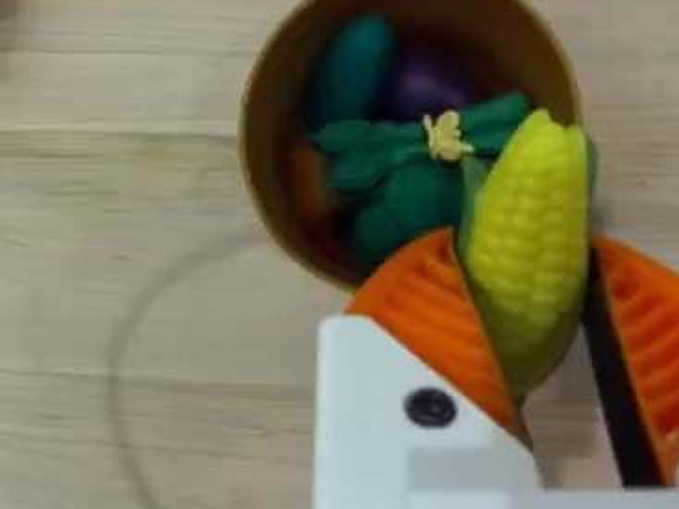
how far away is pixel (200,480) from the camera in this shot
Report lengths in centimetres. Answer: around 38.2 cm
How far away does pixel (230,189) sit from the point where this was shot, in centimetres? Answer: around 37.3 cm
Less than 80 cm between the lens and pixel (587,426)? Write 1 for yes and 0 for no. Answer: 1
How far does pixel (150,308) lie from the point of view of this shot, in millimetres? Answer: around 377 mm
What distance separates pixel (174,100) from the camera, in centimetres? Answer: around 37.3 cm
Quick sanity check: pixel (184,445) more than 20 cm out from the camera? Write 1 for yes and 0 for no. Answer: 1
